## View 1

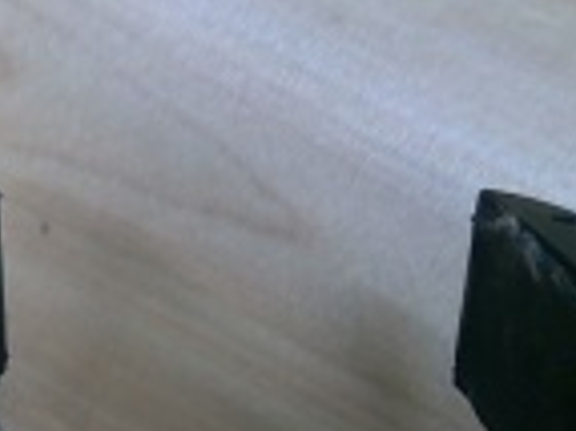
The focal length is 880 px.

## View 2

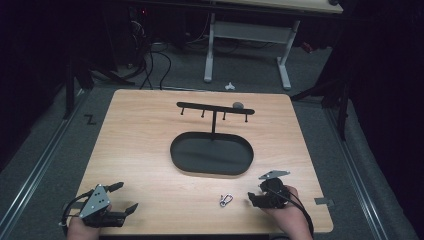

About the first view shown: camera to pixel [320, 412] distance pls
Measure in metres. 0.119
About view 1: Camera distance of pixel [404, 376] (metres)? 0.121
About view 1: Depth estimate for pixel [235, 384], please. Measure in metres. 0.118
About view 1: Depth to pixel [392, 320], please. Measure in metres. 0.123
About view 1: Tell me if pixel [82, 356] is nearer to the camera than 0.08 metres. no
